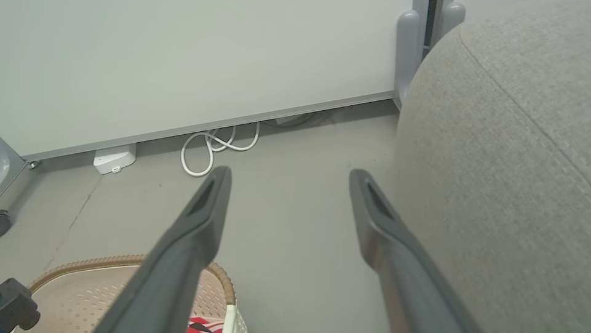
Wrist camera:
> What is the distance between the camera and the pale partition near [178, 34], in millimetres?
Around 541 mm
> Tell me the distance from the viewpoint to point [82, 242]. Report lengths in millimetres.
Around 606 mm
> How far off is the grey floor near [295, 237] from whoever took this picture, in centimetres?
Around 53.5 cm
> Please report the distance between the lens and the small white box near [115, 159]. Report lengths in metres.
Around 0.739 m
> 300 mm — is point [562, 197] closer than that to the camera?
Yes
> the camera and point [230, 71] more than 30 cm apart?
Yes
